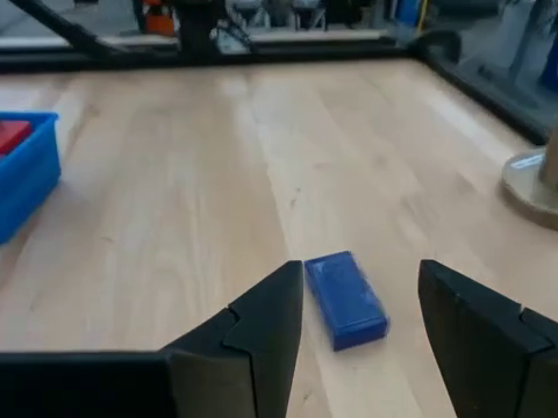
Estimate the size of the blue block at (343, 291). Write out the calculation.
True size: about 5.9 cm
Edge pixels: (330, 256), (363, 342)
Size in the image = sqrt((363 - 330)^2 + (342 - 256)^2) = 92 px
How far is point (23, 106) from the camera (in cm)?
44.6
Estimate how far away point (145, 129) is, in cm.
41.3
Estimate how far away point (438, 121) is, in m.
0.464
